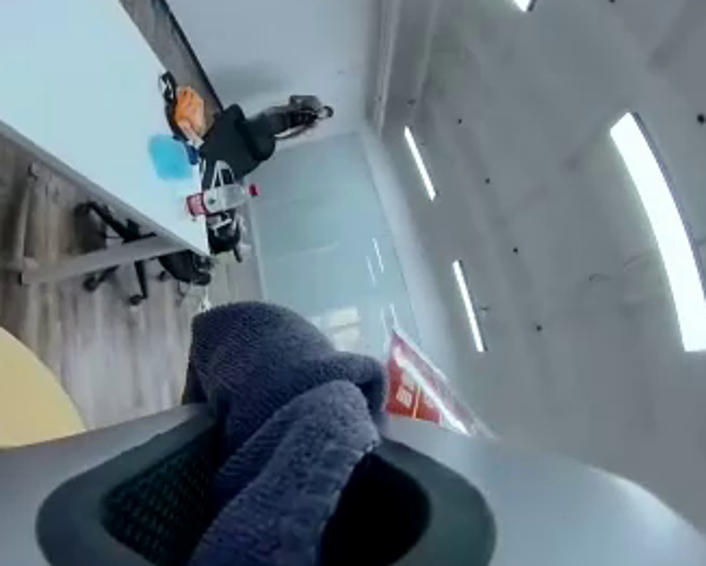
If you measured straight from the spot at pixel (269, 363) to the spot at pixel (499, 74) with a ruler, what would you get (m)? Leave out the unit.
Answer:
4.57
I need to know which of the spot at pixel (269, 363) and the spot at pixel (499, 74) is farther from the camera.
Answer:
spot at pixel (499, 74)
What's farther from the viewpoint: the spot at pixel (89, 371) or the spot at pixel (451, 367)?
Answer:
spot at pixel (451, 367)
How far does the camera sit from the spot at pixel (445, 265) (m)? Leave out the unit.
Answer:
5.66
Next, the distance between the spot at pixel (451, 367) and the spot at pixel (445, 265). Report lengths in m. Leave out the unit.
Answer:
1.67
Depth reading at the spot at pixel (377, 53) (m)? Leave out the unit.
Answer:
4.40
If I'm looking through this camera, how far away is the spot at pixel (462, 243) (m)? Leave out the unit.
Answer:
5.72
